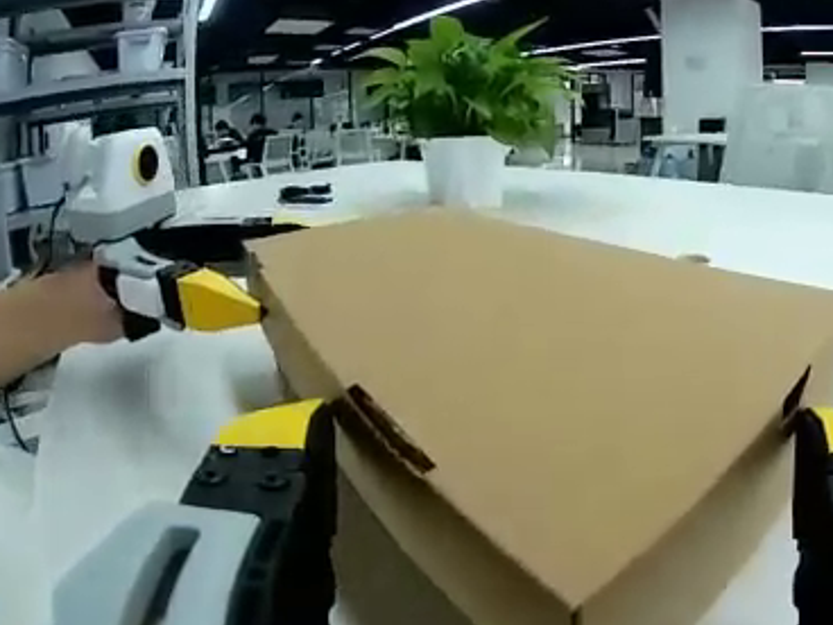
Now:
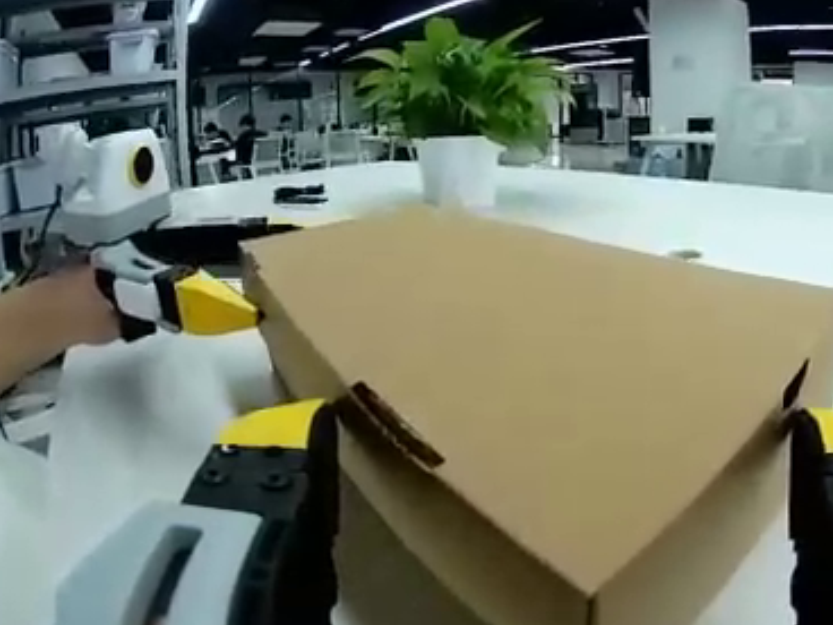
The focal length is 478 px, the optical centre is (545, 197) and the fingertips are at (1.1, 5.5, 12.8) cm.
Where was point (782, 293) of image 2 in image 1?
[788, 296]
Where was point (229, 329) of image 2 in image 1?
[233, 325]
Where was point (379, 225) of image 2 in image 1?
[383, 225]
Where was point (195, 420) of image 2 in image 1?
[198, 417]
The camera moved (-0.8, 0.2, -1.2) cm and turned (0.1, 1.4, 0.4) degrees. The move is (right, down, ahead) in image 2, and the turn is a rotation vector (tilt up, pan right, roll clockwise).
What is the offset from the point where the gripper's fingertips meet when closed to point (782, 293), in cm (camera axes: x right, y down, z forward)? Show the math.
Same point in image 1: (788, 296)
Lens distortion: too large to triangulate
Estimated depth ≈ 15.8 cm
Right of the camera ≈ 8.7 cm
Down from the camera ≈ 3.5 cm
From the fingertips = (right, down, depth) - fingertips = (8.7, 3.5, 15.8) - (1.1, 5.5, 12.8) = (7.6, -2.0, 3.0) cm
Would the fingertips close on that exact spot? no
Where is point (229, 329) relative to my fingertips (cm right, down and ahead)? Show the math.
Same point in image 1: (233, 325)
Lens distortion: too large to triangulate
Estimated depth ≈ 19.6 cm
Right of the camera ≈ -16.0 cm
Down from the camera ≈ 6.7 cm
From the fingertips = (right, down, depth) - fingertips = (-16.0, 6.7, 19.6) - (1.1, 5.5, 12.8) = (-17.1, 1.2, 6.8) cm
Would the fingertips close on that exact spot? no
